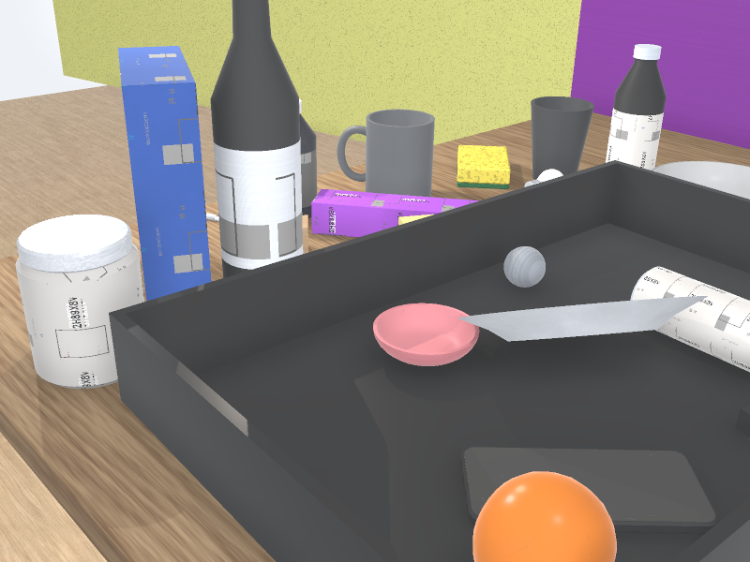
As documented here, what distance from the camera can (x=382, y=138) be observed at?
968 mm

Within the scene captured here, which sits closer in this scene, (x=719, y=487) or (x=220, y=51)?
(x=719, y=487)

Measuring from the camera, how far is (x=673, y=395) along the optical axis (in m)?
0.64

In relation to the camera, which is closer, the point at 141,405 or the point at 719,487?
the point at 719,487

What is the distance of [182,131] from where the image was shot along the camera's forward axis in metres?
0.66

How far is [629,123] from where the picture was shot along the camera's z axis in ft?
3.26

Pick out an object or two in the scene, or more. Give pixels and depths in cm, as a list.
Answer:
- ball [524, 266]: 78.5 cm
- cup [559, 133]: 105.3 cm

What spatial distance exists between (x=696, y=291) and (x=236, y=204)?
1.296 feet

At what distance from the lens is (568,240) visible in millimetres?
917

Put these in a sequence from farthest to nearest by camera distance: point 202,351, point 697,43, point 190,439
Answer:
1. point 697,43
2. point 202,351
3. point 190,439

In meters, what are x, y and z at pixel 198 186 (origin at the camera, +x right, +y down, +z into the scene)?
(-0.144, -0.077, 0.681)

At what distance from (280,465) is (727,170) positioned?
2.664 ft

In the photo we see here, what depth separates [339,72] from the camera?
13.429ft

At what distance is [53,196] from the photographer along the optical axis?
11.129 feet

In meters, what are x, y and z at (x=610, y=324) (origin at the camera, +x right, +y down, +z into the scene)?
(0.164, 0.030, 0.580)

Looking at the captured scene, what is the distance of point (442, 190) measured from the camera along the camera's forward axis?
1.07m

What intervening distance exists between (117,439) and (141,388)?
0.04m

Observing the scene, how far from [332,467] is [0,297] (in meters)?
0.41
